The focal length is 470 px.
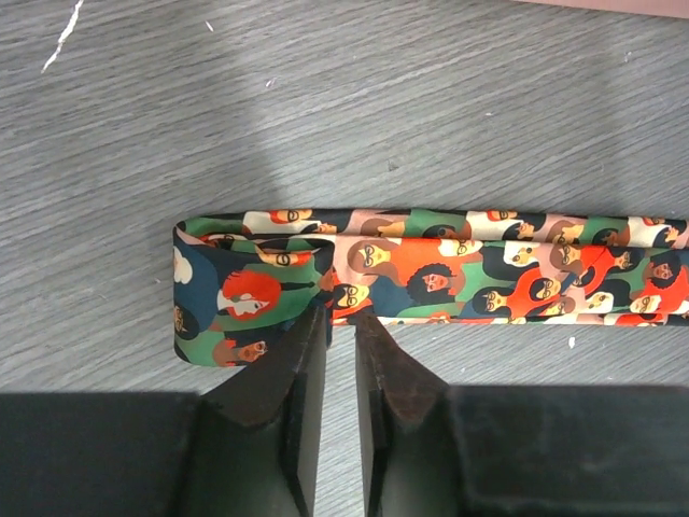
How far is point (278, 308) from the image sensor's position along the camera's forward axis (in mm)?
144

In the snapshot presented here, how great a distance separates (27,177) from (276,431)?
13.3 cm

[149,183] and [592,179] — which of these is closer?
[149,183]

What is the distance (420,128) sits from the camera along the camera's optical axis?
0.585 feet

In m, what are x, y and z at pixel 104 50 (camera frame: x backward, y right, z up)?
(-0.141, -0.073, 0.064)

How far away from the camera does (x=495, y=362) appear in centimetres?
21.7

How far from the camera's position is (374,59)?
0.547ft

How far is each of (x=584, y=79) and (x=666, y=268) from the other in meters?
0.100

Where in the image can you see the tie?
[535, 270]

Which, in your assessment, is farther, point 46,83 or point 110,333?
point 110,333

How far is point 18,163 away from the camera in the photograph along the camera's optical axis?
0.462ft

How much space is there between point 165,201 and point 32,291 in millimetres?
51

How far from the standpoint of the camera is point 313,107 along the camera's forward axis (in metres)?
0.164

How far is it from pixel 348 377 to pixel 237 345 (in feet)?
0.211

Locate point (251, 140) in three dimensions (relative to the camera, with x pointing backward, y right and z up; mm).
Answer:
(-160, -32, 41)

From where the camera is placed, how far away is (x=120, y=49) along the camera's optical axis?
142 mm

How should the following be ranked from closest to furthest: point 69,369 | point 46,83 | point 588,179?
point 46,83 → point 69,369 → point 588,179

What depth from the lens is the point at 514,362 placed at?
220 mm
